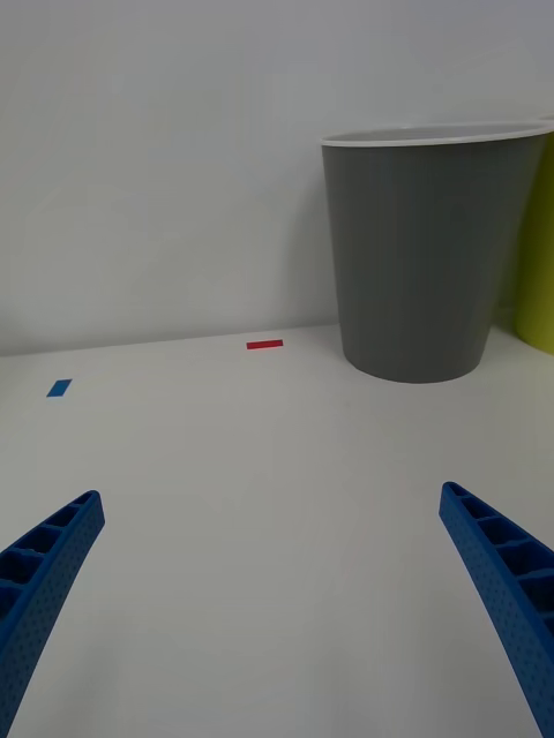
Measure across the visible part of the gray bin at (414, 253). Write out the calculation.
Real span ≈ 27.7 cm
Edges: (436, 125), (461, 375)
Span in pixels = √((461 - 436)² + (375 - 125)²) = 251 px
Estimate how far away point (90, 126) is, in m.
0.493
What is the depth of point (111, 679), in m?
0.242
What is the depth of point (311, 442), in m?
0.404
